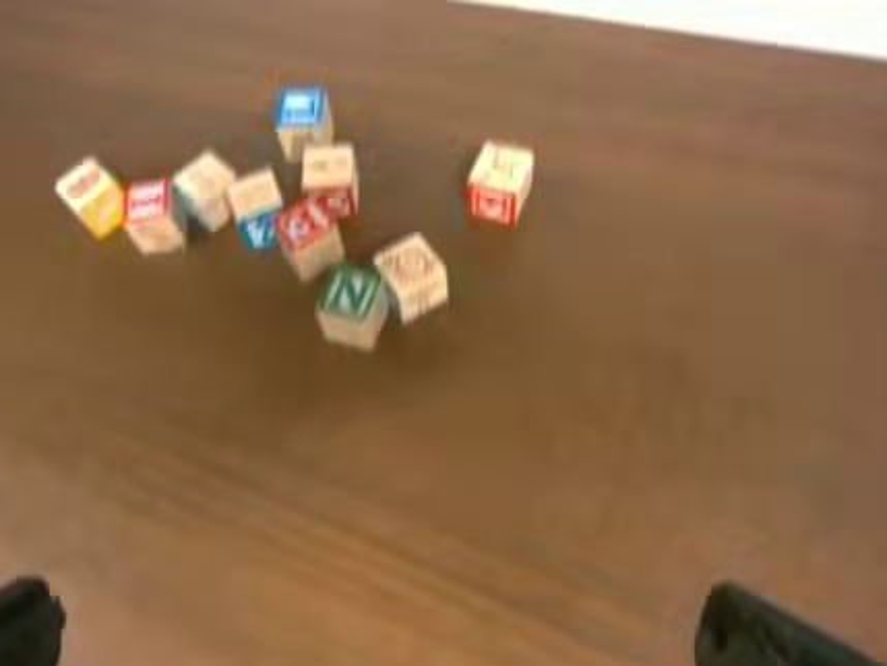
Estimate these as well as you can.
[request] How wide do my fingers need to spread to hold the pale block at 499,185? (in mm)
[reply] 35 millimetres
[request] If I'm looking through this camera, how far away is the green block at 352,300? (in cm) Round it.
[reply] 36 centimetres
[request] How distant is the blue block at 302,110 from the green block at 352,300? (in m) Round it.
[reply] 0.15 metres
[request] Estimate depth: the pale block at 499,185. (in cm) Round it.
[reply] 38 centimetres
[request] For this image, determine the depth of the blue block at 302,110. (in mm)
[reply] 432 millimetres
